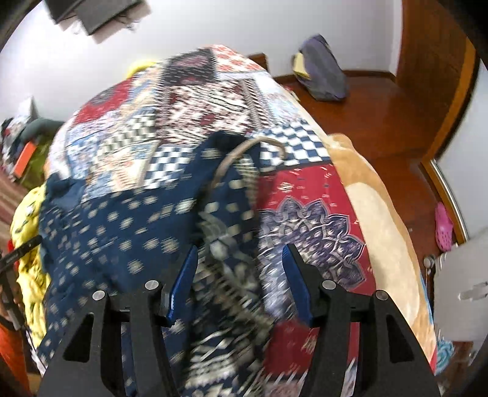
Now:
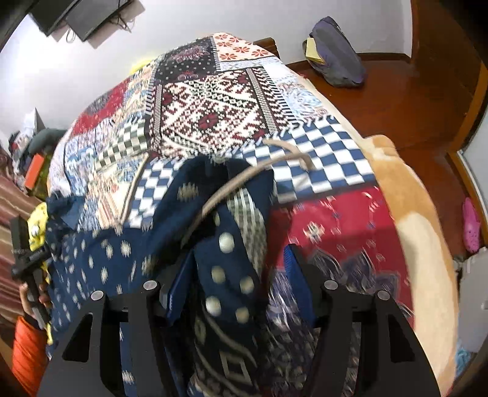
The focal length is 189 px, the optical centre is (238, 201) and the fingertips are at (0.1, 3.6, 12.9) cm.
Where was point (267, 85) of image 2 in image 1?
[256, 95]
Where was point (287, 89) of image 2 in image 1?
[272, 99]
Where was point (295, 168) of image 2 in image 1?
[273, 152]
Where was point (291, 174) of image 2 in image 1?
[271, 156]
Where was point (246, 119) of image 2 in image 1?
[238, 120]
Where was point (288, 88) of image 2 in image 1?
[273, 97]
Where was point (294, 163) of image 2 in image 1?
[273, 149]
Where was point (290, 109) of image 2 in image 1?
[273, 113]
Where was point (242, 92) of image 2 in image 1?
[236, 99]
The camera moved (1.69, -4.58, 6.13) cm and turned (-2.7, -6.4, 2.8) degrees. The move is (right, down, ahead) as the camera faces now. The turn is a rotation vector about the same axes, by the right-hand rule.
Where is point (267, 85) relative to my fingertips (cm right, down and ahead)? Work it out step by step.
In image 1: (256, 95)
Lens distortion: too large to triangulate
Depth ≈ 26.2 cm
Right of the camera ≈ 4.7 cm
Down from the camera ≈ -18.8 cm
From the fingertips = (right, down, depth) - fingertips = (4.7, -18.8, 26.2) - (0.1, 3.6, 12.9) = (4.6, -22.4, 13.3) cm
Between the fingers? no
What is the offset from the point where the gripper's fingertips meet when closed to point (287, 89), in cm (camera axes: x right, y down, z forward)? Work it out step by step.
In image 1: (272, 99)
Lens distortion: too large to triangulate
Depth ≈ 23.4 cm
Right of the camera ≈ 7.3 cm
Down from the camera ≈ -16.4 cm
From the fingertips = (right, down, depth) - fingertips = (7.3, -16.4, 23.4) - (0.1, 3.6, 12.9) = (7.2, -20.0, 10.5) cm
Between the fingers? no
